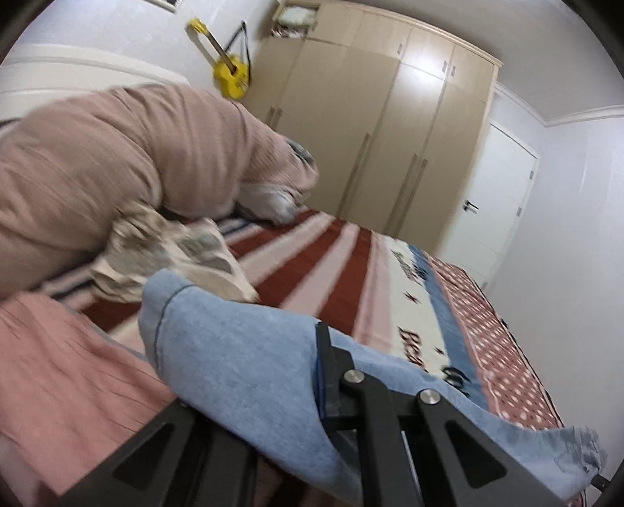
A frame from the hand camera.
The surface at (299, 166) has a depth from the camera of 35 inches.
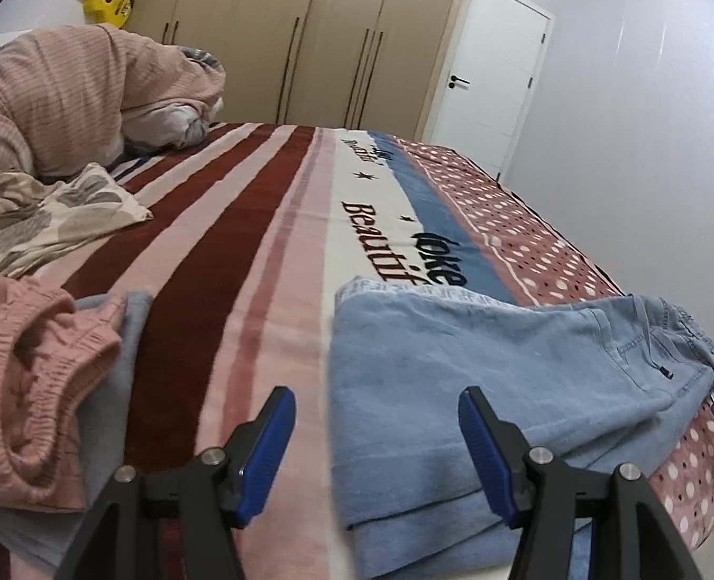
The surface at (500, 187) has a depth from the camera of 34 inches.
